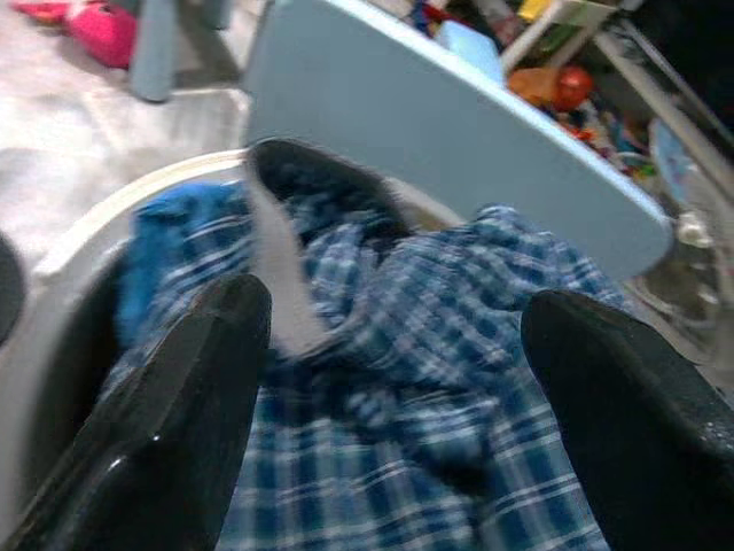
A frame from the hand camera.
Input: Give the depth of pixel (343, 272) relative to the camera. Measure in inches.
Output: about 8.9 in
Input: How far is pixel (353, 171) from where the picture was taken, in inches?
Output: about 9.6 in
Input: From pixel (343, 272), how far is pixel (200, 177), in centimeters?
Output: about 10.6 cm
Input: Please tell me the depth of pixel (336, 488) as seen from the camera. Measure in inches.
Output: about 6.4 in
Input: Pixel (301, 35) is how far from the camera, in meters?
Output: about 0.309 m
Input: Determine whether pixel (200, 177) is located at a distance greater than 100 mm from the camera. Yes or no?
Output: yes
